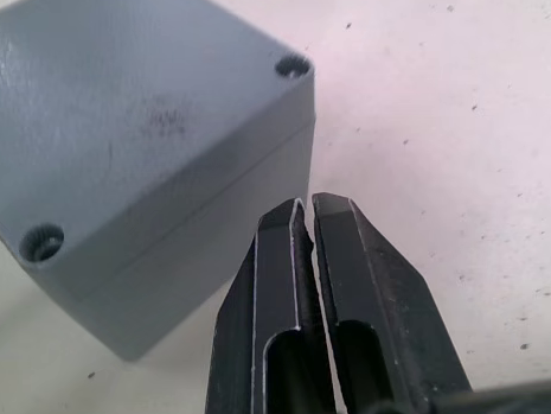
Prompt: How far away from the viewer does the lid at (123,89) sit? Tell me briefly.
Response: 10.1cm.

Prompt: Distance of point (223,49) relative to the lid at (123,89)? Tell me briefly.
Response: About 2.5cm, straight-line.

Prompt: Which is nearer to us in this shot, point (223,49) or point (89,208)? Tell me briefly.
Response: Point (89,208) sits closer.

Prompt: If you measured from the camera, would point (2,220) or point (401,71) be closer? Tell me briefly.
Response: Should be point (2,220).

